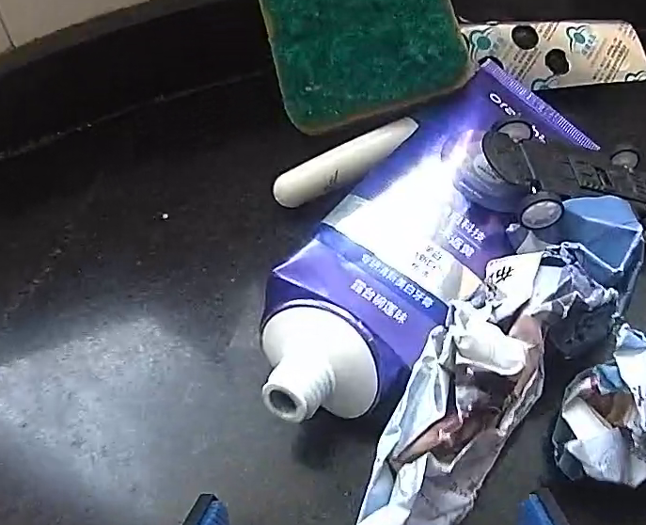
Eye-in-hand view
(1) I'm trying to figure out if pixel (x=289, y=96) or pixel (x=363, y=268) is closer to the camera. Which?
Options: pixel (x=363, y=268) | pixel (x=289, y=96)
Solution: pixel (x=363, y=268)
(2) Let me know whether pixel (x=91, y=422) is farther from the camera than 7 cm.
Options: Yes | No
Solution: Yes
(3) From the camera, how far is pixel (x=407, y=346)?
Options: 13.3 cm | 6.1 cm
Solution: 13.3 cm
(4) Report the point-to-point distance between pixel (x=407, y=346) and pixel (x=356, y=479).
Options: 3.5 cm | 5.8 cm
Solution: 3.5 cm
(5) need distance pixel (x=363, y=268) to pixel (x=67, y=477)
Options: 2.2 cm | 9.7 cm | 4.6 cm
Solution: 9.7 cm
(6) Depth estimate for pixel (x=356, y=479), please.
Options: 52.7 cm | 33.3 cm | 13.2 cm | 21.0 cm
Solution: 13.2 cm
